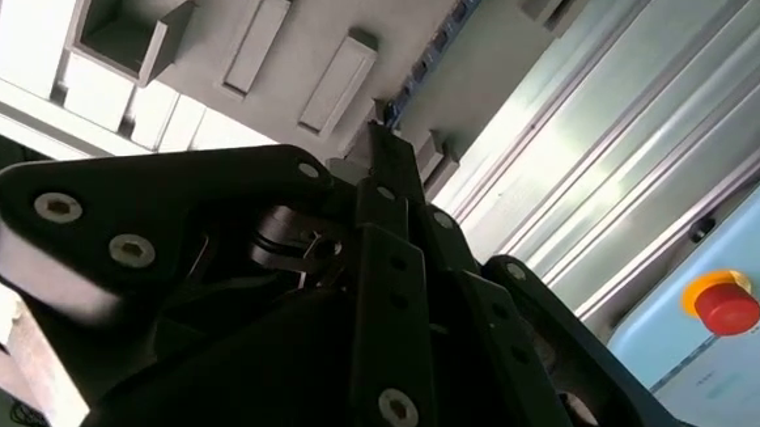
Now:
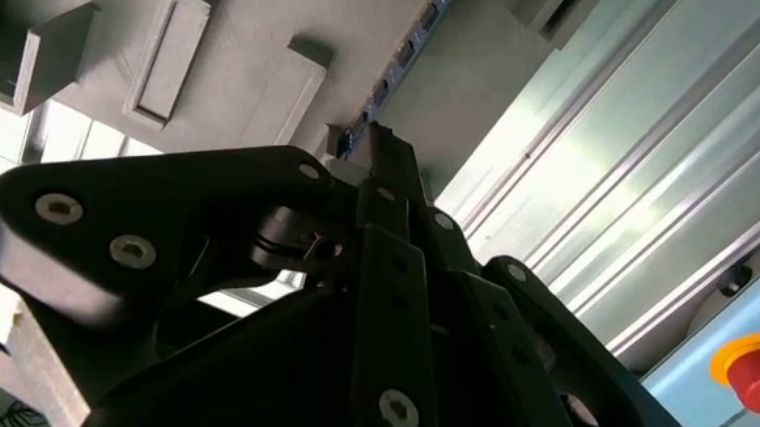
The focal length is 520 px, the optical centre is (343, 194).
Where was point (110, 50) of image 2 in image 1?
[203, 38]
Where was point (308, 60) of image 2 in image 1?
[362, 46]
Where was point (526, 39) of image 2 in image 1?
[533, 30]
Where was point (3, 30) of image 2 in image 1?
[119, 21]
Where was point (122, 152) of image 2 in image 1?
[201, 122]
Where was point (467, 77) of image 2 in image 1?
[486, 61]
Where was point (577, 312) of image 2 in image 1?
[573, 261]
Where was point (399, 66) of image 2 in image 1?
[436, 50]
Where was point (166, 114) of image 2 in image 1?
[246, 89]
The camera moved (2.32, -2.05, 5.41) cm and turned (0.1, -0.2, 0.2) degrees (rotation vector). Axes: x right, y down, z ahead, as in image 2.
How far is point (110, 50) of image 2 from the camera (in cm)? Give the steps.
Same point in image 1: (203, 38)
Lens distortion: small
Corrected for the turn = (203, 38) rotated by (-0.1, 0.2, -0.2) degrees = (204, 40)
Parallax in x = 204 - 110 = 94 px
Pixels from centre = 204 - 343 = -139 px
Depth = (focal length * move right - pixels from centre * move ahead) / parallax = (520 * 2.32 - (-139) * 5.41) / 94 = (1206.4 - (-751.99)) / 94 = 1958.39 / 94 = 20.8 cm
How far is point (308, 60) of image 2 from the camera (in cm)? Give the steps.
Same point in image 1: (362, 46)
Lens distortion: small
Corrected for the turn = (362, 46) rotated by (-0.1, 0.2, -0.2) degrees = (363, 47)
Parallax in x = 363 - 308 = 55 px
Pixels from centre = 363 - 343 = 20 px
Depth = (focal length * move right - pixels from centre * move ahead) / parallax = (520 * 2.32 - 20 * 5.41) / 55 = (1206.4 - 108.2) / 55 = 1098.2 / 55 = 20.0 cm
